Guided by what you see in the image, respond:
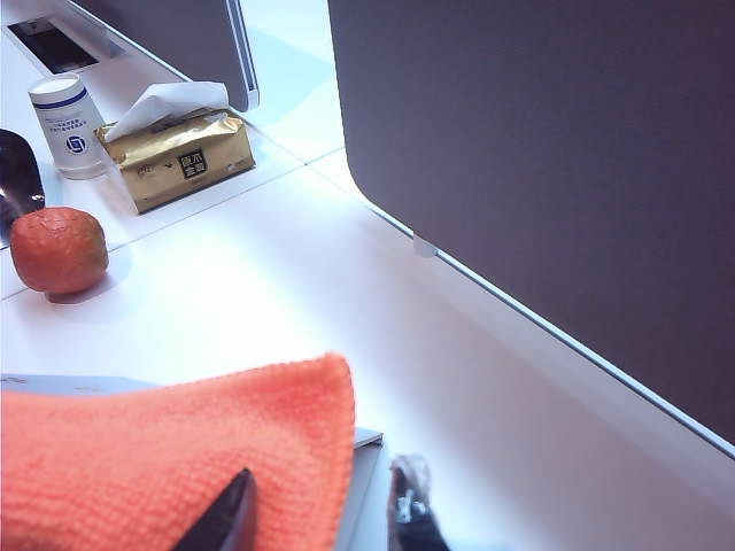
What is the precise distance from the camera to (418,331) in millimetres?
402

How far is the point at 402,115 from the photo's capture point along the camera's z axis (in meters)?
0.386

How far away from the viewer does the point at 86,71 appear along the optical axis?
849 mm

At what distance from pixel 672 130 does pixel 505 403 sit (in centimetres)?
19.5

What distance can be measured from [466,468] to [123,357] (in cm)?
26.6

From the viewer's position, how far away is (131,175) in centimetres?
50.9

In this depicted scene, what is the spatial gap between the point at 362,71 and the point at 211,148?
0.717 ft

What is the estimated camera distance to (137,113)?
1.709 ft

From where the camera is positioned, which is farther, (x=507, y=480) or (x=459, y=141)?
(x=459, y=141)

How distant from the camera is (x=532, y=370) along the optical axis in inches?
14.54

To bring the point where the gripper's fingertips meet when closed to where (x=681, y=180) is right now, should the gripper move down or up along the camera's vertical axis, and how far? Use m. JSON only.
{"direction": "up", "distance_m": 0.081}

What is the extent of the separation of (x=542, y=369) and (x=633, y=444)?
0.237 ft

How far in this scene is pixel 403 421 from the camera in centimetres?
34.6

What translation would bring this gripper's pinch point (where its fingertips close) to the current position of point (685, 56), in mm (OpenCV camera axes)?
(138, -128, 122)

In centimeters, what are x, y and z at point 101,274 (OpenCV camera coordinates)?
(-23.4, 0.1, 45.0)

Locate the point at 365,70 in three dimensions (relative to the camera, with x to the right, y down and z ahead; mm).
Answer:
(-6, -154, 396)

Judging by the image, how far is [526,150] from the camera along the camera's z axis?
1.017 feet

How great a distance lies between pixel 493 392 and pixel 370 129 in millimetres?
229

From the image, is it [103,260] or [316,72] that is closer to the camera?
[103,260]

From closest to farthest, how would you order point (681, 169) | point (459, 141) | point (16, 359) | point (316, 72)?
point (681, 169) → point (459, 141) → point (16, 359) → point (316, 72)

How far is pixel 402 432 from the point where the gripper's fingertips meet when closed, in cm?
25.5

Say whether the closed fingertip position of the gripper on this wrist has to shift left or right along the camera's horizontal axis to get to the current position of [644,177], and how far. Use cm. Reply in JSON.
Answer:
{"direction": "right", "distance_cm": 14.2}

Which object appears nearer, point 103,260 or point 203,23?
point 103,260

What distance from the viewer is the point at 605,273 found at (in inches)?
12.18

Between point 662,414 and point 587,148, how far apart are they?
0.183 metres

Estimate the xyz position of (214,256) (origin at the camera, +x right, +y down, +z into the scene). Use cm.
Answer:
(-14.8, -1.6, 48.2)

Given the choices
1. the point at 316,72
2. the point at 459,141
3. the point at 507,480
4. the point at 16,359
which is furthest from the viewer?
the point at 316,72
